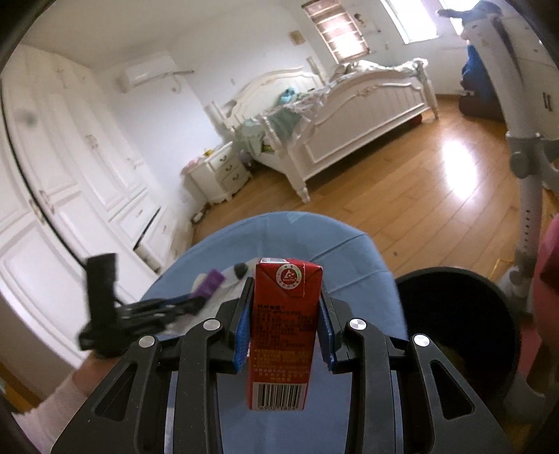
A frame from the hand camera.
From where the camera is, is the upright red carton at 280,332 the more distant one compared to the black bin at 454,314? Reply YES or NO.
NO.
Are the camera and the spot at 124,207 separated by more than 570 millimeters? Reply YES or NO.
YES.
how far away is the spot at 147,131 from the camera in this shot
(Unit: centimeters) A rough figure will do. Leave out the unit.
220
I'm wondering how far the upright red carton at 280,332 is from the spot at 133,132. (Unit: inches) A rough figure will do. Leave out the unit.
118
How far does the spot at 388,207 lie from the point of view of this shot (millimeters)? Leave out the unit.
1141
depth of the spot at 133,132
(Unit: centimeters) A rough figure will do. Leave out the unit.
205
